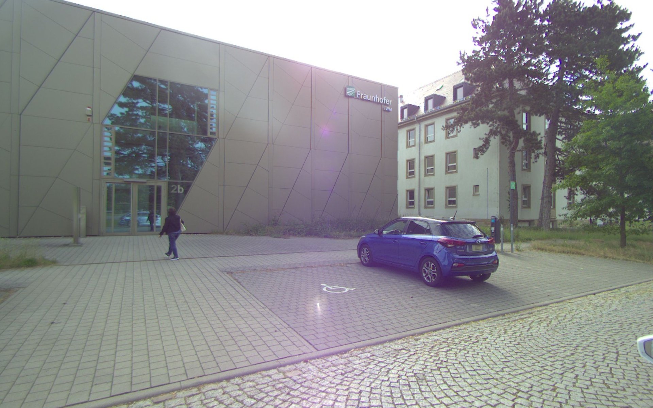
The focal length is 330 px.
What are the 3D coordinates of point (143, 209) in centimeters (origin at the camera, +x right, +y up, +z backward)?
(-896, -15, -1615)

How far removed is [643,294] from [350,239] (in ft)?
33.9

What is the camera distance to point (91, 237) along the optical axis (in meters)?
13.8

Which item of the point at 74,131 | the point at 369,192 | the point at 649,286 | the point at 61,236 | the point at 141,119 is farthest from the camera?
the point at 141,119

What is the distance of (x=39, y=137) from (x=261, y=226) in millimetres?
10241

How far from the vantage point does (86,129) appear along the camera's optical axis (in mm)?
14944

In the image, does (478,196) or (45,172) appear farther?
(478,196)

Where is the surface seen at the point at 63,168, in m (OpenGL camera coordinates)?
(-11.51, 1.59, -14.50)

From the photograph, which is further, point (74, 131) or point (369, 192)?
point (369, 192)

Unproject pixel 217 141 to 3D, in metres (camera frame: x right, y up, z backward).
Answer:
(-5.91, 3.30, -17.77)

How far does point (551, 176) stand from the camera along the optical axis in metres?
29.5

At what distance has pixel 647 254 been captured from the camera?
39.1 feet

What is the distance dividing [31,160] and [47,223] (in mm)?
2604

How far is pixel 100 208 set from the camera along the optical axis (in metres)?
15.2

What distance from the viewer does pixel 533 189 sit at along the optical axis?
32.9 meters

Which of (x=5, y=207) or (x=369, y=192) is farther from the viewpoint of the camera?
(x=369, y=192)

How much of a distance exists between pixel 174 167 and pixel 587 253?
124 ft

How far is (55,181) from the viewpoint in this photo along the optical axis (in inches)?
567

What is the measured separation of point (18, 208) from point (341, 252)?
13.5 metres

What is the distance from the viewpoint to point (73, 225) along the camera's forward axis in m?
11.9

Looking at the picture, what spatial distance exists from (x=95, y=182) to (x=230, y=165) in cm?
614

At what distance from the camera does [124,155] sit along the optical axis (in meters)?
36.8

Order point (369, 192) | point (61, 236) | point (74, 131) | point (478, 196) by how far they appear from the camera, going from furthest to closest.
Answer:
point (478, 196) → point (369, 192) → point (74, 131) → point (61, 236)
